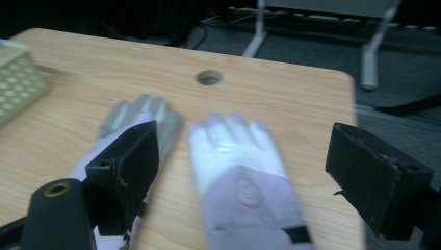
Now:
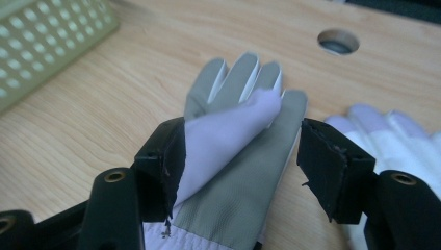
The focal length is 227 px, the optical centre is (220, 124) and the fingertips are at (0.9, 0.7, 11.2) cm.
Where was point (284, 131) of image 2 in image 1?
[161, 136]
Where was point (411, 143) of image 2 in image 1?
[233, 130]
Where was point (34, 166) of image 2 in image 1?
out of view
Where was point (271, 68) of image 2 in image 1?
[157, 100]
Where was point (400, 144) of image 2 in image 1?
[225, 131]
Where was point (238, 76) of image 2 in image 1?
[134, 109]
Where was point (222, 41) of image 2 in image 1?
[129, 88]
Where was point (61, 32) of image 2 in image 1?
[0, 99]
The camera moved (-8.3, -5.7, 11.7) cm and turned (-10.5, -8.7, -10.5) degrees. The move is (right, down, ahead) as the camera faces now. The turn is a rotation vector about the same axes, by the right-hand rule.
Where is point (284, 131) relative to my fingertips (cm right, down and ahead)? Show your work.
Same point in image 1: (161, 136)
Lens distortion: small
Without the rotation = (161, 136) rotated by (10.5, 8.7, 10.5) degrees = (199, 87)
Shift in x = 199 - 284 = -85 px
Pixels from centre = 199 - 220 = -21 px
Depth = (focal length · move right - pixels from centre · move ahead) / shift = (227 · (-8.3) - (-21) · 11.7) / (-85) = (-1884.1 - (-245.7)) / (-85) = -1638.4 / (-85) = 19.3 cm
Right of the camera = (x - centre x) · depth / focal length = (284 - 220) · 19.3 / 227 = 5.4 cm
Down from the camera = (y - centre y) · depth / focal length = (131 - 124) · 19.3 / 227 = 0.6 cm
Offset = (right, down, depth) - fingertips = (5.4, 0.6, 19.3) - (0.9, 0.7, 11.2) = (4.5, -0.1, 8.1) cm
Between the fingers? no
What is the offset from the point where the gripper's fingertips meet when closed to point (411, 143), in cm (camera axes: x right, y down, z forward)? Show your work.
Same point in image 1: (233, 130)
Lens distortion: small
Without the rotation = (233, 130) rotated by (10.5, 8.7, 10.5) degrees = (271, 94)
Shift in x = 271 - 411 = -140 px
Pixels from centre = 271 - 220 = 51 px
Depth = (focal length · move right - pixels from centre · move ahead) / shift = (227 · (-8.3) - 51 · 11.7) / (-140) = (-1884.1 - 596.7) / (-140) = -2480.8 / (-140) = 17.7 cm
Right of the camera ≈ 15.1 cm
Down from the camera ≈ 1.5 cm
Offset = (right, down, depth) - fingertips = (15.1, 1.5, 17.7) - (0.9, 0.7, 11.2) = (14.2, 0.8, 6.5) cm
Between the fingers? no
